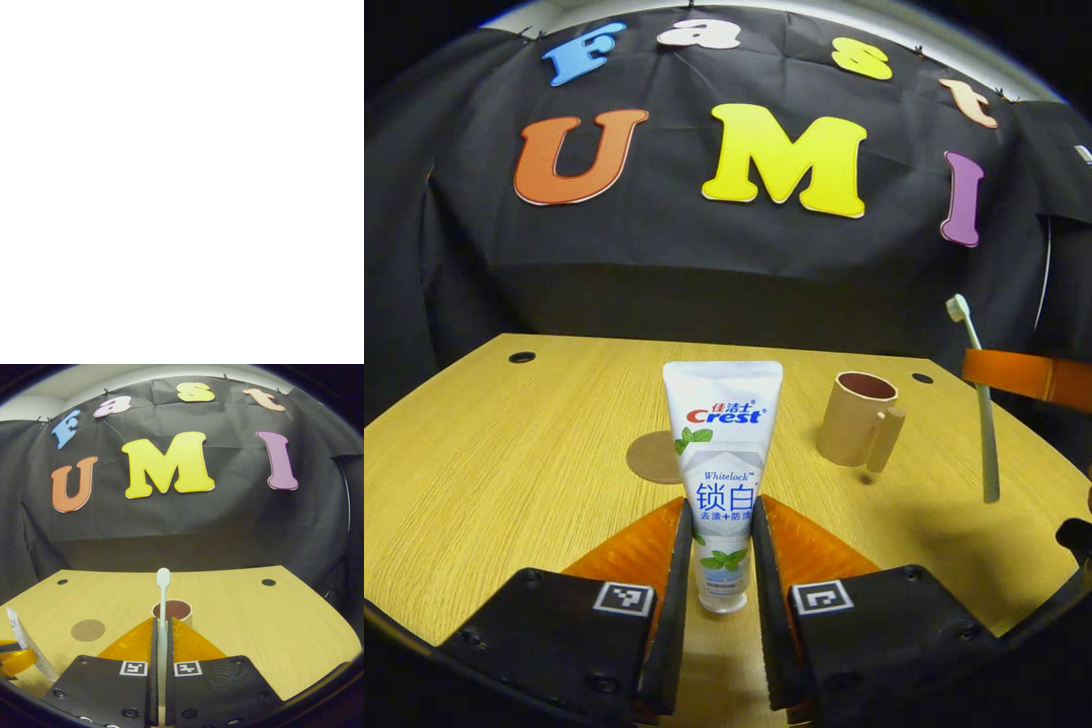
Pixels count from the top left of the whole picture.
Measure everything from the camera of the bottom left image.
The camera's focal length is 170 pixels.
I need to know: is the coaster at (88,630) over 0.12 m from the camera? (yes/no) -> Yes
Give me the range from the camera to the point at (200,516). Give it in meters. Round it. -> Close to 0.58 m.
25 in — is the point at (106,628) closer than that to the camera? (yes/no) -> Yes
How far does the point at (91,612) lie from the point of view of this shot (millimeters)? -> It's roughly 378 mm from the lens.
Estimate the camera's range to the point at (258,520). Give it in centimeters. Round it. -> The depth is 56 cm.
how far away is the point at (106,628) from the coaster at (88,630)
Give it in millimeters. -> The distance is about 50 mm.
